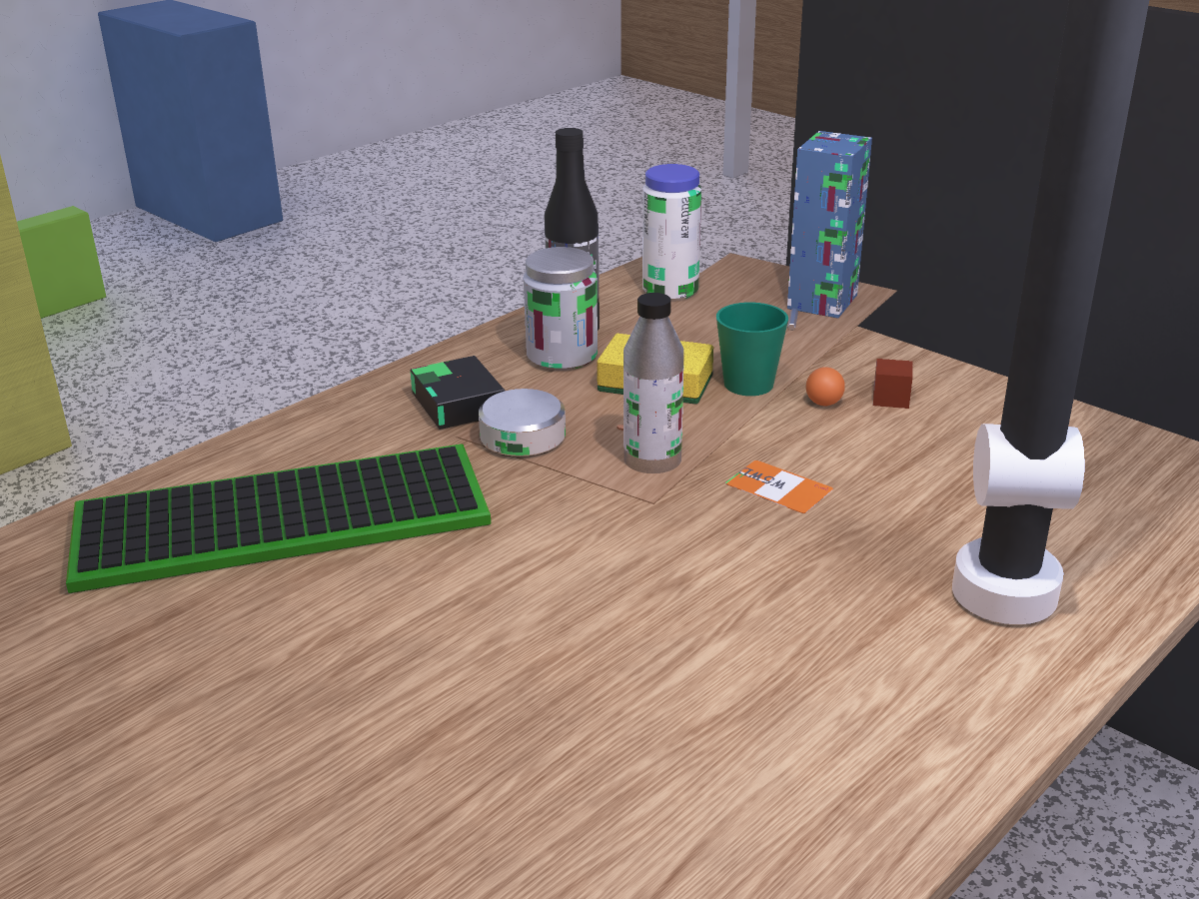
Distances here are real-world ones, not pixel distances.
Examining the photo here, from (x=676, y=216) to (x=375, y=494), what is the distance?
1.793ft

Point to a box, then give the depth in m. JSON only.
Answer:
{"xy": [828, 223], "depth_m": 1.500}

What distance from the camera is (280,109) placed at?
406.2 centimetres

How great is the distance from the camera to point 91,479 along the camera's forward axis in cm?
253.4

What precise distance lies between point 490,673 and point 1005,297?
1.050 m

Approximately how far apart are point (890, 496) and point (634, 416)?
0.247 meters

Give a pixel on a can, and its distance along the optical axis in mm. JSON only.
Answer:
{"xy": [522, 423], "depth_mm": 1271}

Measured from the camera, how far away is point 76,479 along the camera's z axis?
2535 millimetres

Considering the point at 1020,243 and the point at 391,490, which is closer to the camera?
the point at 391,490

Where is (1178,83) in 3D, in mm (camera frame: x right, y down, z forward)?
(659, -417, 1507)

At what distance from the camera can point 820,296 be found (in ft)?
5.075

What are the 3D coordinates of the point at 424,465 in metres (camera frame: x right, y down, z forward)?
(-0.164, 0.015, 1.241)

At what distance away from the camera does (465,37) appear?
4.464m

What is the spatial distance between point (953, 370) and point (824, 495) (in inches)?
12.15

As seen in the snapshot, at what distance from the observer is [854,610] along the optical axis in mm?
1070

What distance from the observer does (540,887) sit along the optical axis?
0.830 meters

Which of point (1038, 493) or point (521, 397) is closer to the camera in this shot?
point (1038, 493)

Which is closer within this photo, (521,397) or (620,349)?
(521,397)

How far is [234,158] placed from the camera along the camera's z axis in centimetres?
354.5
